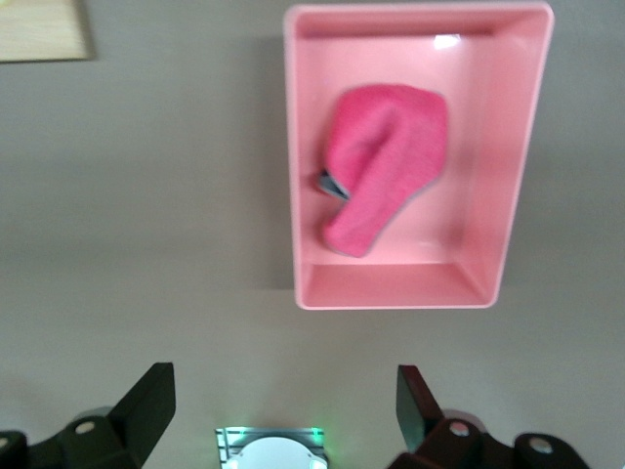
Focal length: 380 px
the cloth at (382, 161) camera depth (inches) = 17.7
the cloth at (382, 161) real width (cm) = 14.7
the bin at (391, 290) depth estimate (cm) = 48.9
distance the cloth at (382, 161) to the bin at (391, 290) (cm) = 16.5
